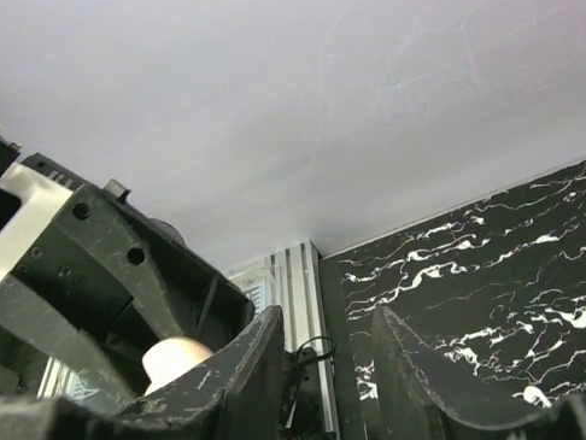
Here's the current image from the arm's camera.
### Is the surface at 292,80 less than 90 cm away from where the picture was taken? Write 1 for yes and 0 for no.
1

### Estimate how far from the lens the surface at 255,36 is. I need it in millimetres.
585 mm

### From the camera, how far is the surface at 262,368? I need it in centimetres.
10.4 cm

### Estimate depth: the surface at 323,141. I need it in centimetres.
68.9 cm

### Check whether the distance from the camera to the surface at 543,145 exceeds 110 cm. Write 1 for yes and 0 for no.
0

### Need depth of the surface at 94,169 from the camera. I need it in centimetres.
71.3 cm

